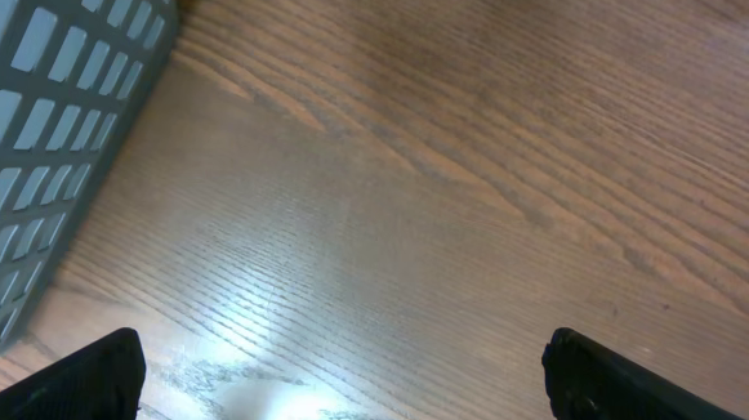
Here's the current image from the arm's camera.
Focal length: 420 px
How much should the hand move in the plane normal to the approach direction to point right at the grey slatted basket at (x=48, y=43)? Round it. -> Left: 12 cm and up: 6 cm.
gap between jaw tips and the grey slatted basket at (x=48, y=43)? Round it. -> 18 cm.
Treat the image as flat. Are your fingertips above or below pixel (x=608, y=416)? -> Above.
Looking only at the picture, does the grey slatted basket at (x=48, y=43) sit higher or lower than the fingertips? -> Higher.
